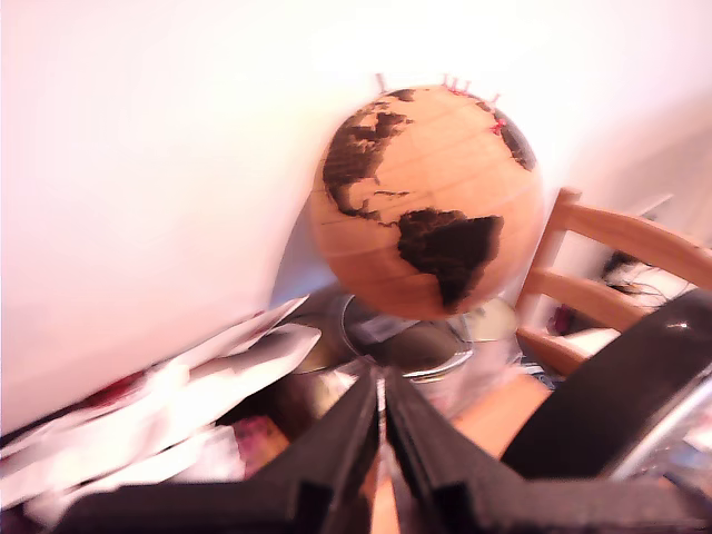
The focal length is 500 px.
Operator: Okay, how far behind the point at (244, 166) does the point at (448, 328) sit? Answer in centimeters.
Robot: approximately 13.1 centimeters
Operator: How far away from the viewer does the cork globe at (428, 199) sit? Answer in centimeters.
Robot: approximately 43.5 centimeters
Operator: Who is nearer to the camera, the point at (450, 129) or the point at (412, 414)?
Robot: the point at (412, 414)
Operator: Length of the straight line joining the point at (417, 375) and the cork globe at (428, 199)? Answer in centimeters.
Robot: approximately 24.1 centimeters
